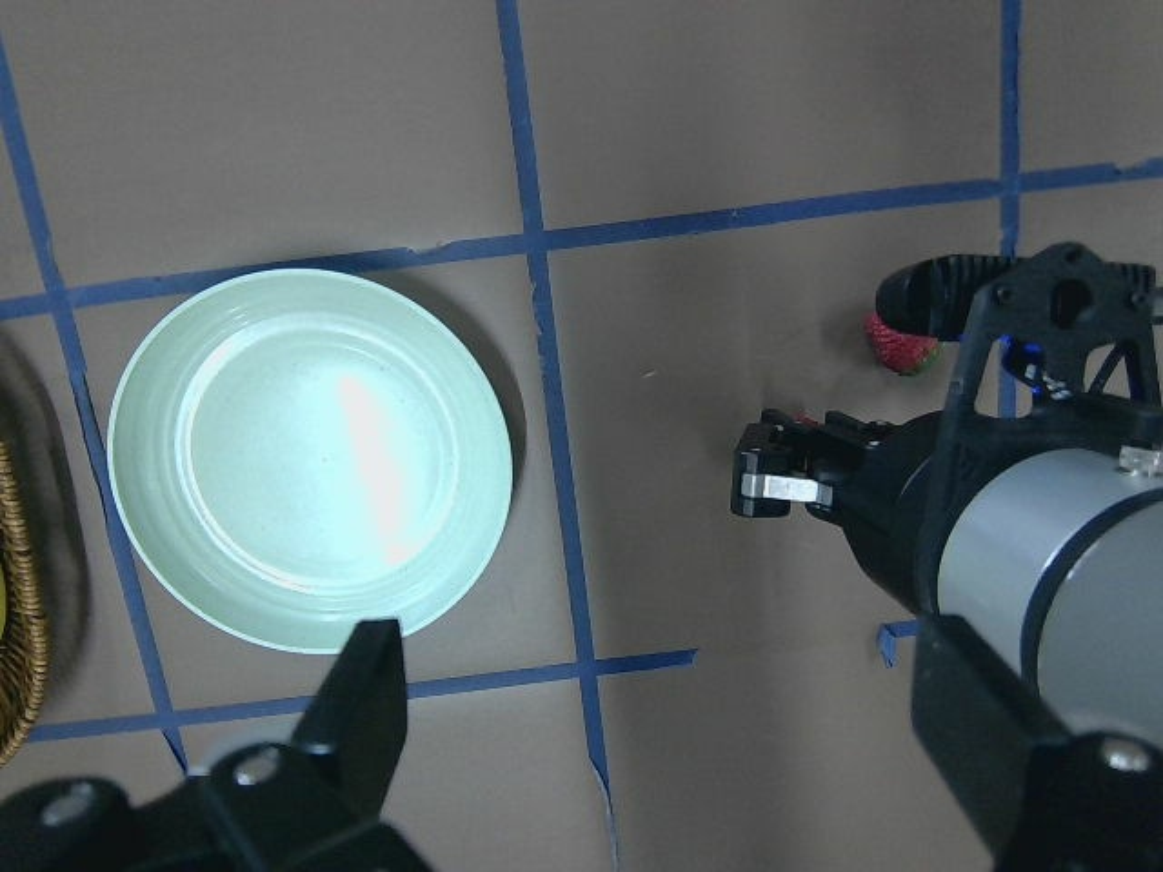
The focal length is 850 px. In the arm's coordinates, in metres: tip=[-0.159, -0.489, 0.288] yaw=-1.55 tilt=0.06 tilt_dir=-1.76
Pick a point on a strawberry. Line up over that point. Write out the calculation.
Strawberry: at (905, 353)
Where the gripper would land: (600, 387)
Offset right in the picture ~ 0.147 m
Offset up in the picture ~ 0.019 m
Picture right, in the arm's axes = (cos(yaw), sin(yaw)) = (cos(-1.55), sin(-1.55)) = (0.021, -1.000)
Picture up, in the arm's axes = (-sin(yaw), cos(yaw)) = (1.000, 0.021)
Move = offset right * picture right + offset up * picture up = 0.147 * (0.021, -1.000) + 0.019 * (1.000, 0.021) = (0.022, -0.147) m
Goal = tip + move = (-0.159, -0.489) + (0.022, -0.147) = (-0.137, -0.636) m
Distance to move = sqrt(0.022**2 + (-0.147)**2) = 0.149 m
Lined up before the move (within 0.02 m)? 0.149 >= 0.02, so no
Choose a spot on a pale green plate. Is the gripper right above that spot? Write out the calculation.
Pale green plate: at (313, 455)
Where the gripper would land: (600, 387)
Offset right in the picture ~ -0.149 m
Offset up in the picture ~ -0.031 m
Picture right, in the arm's axes = (cos(yaw), sin(yaw)) = (cos(-1.55), sin(-1.55)) = (0.021, -1.000)
Picture up, in the arm's axes = (-sin(yaw), cos(yaw)) = (1.000, 0.021)
Move = offset right * picture right + offset up * picture up = -0.149 * (0.021, -1.000) + (-0.031) * (1.000, 0.021) = (-0.034, 0.148) m
Goal = tip + move = (-0.159, -0.489) + (-0.034, 0.148) = (-0.193, -0.341) m
Distance to move = sqrt((-0.034)**2 + 0.148**2) = 0.152 m
Lined up (within 0.02 m)? 0.152 >= 0.02, so no
